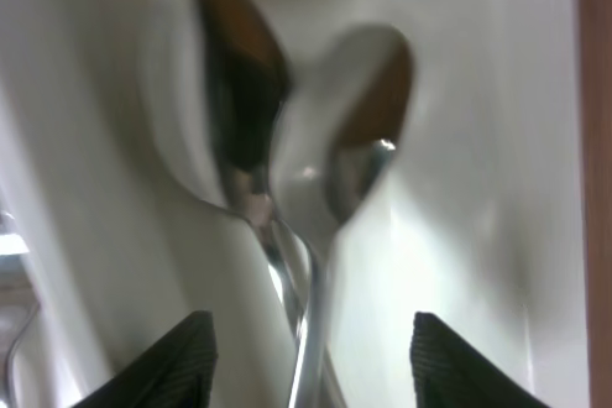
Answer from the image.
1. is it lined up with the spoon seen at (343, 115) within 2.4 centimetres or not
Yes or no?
No.
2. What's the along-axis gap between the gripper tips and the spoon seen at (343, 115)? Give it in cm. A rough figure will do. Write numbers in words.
Four centimetres.
